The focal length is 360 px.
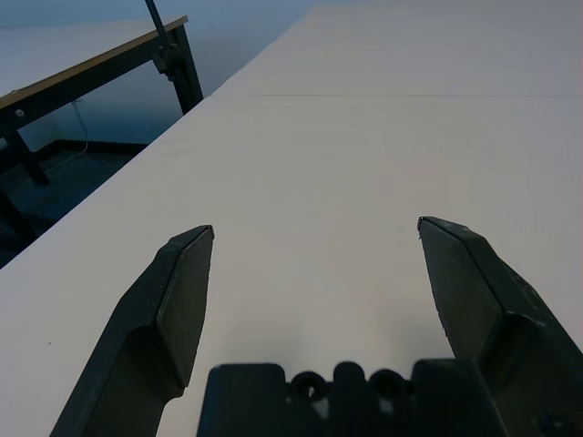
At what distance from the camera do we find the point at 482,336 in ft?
0.27

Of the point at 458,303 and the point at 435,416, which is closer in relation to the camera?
the point at 435,416

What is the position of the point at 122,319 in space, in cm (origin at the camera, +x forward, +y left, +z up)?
(7.7, 3.7, -2.1)

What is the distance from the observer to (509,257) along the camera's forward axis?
213mm

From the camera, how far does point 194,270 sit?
0.11 meters

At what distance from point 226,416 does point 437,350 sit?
0.14 metres

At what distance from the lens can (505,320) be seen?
76 mm

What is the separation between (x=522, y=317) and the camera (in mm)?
74

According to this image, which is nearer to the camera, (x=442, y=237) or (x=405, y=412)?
(x=405, y=412)

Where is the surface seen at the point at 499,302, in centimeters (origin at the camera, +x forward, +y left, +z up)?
(7.8, -4.5, -1.8)

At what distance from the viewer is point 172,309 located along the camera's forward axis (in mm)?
86

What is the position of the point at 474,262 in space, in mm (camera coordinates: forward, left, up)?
(90, -46, -11)

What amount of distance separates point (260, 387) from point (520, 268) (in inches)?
7.77

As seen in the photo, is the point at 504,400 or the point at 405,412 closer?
the point at 405,412

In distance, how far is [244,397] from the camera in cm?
6.1

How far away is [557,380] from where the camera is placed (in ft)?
0.22

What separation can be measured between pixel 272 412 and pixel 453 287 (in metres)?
0.07

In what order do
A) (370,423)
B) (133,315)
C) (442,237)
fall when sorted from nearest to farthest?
(370,423)
(133,315)
(442,237)

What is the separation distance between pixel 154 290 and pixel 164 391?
0.02 metres

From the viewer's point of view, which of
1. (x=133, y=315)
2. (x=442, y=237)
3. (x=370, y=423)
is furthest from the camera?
(x=442, y=237)

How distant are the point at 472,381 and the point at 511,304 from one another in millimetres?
24

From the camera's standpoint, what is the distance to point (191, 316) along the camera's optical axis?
10.0 cm
